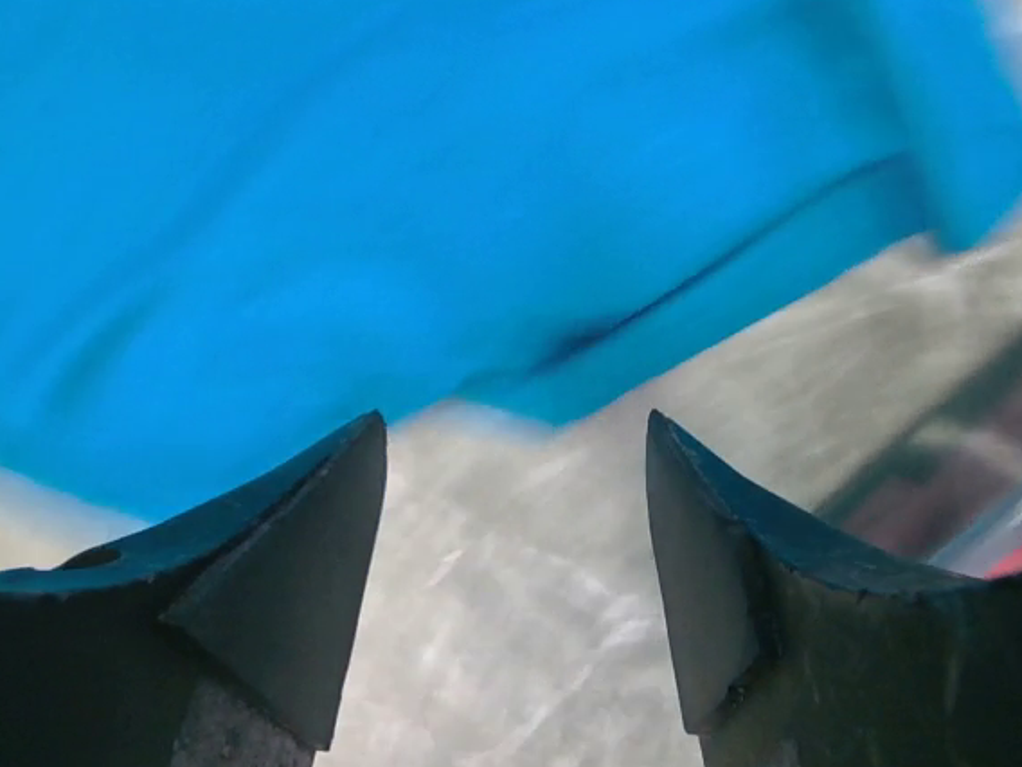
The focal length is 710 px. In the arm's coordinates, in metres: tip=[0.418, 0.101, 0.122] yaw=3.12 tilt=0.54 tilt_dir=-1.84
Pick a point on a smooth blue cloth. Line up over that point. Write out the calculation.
Smooth blue cloth: pixel (294, 175)
Spot straight below the gripper: (480, 292)
Offset right in the picture ≈ -0.058 m
Offset up in the picture ≈ 0.042 m
Picture right, in the arm's axes = (cos(yaw), sin(yaw)) = (cos(3.12), sin(3.12)) = (-1.000, 0.022)
Picture up, in the arm's axes = (-sin(yaw), cos(yaw)) = (-0.022, -1.000)
Move = offset right · picture right + offset up · picture up = -0.058 · (-1.000, 0.022) + 0.042 · (-0.022, -1.000) = (0.057, -0.043) m
Target = tip + move = (0.418, 0.101) + (0.057, -0.043) = (0.475, 0.058) m
Length of the move = √(0.057² + (-0.043)²) = 0.071 m
Lined up before moving (within 0.02 m)? 0.071 ≥ 0.02, so no
